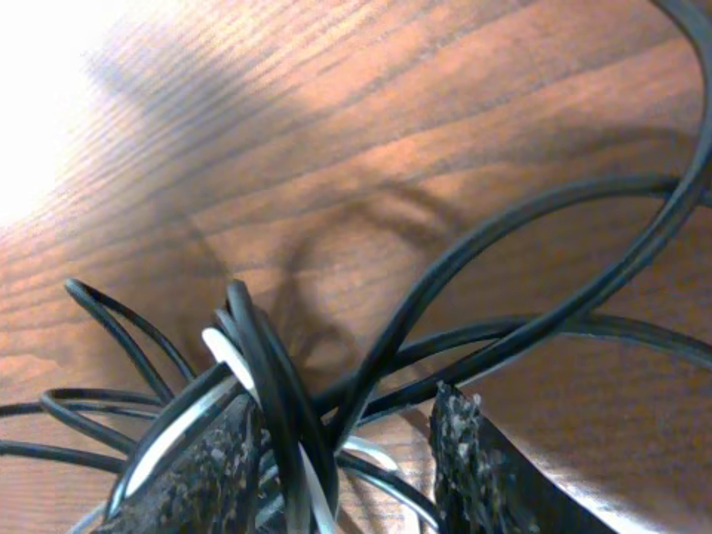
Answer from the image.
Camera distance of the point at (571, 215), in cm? It's 12.1 centimeters away.
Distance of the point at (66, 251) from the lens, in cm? It's about 26.7 centimeters away.
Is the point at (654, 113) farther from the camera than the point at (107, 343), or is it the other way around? That would be the point at (107, 343).
